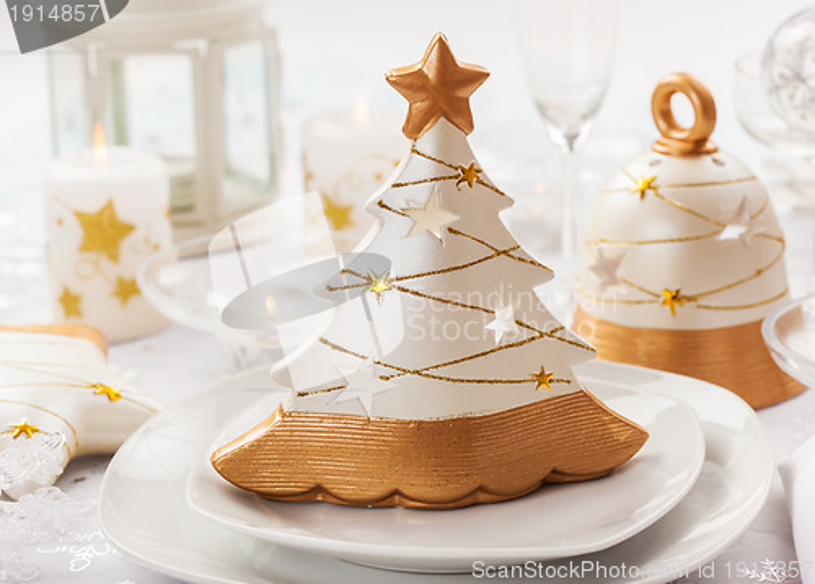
End to end, the lantern candle at [105, 235] spans about 12 cm.
To fit around the lantern candle at [105, 235], the fingers should spread 7 cm.
The actual length of the gold scalloped base at [431, 455] is close to 17 cm.
Measured along its longest side, the white plate at [491, 522] is about 19 cm.
